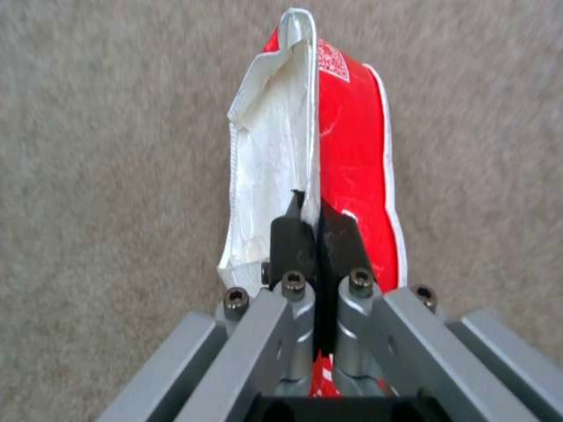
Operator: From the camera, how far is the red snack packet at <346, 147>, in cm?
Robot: about 15.1 cm
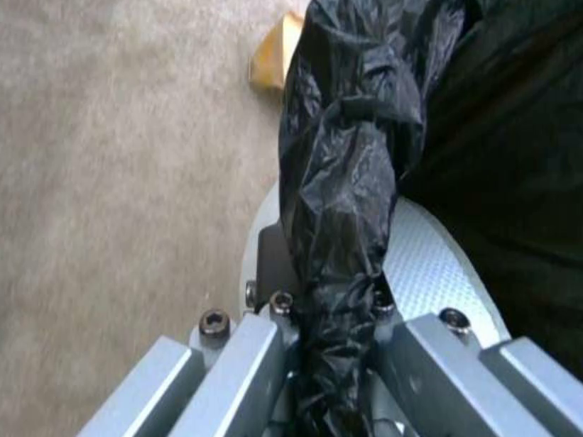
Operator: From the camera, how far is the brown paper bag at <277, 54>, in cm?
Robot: about 47.4 cm
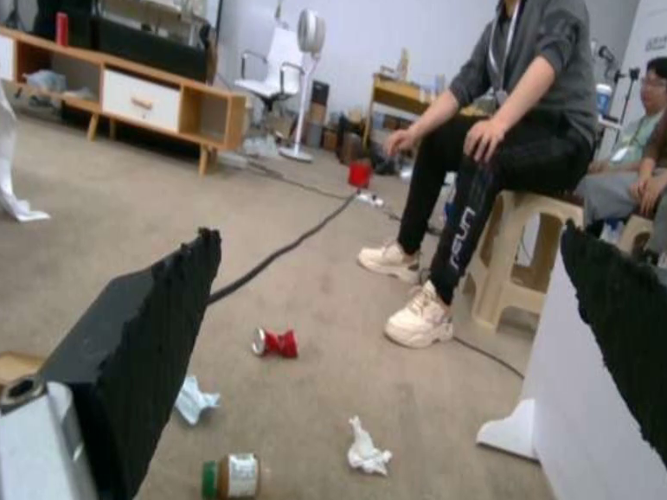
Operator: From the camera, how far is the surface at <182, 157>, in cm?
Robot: about 282.1 cm
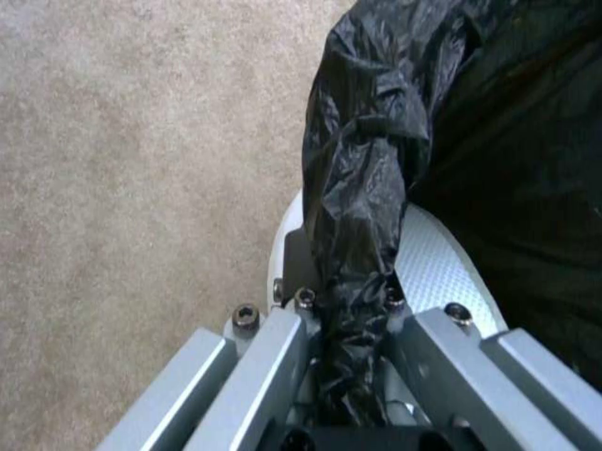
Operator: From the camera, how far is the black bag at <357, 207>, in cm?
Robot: about 9.3 cm
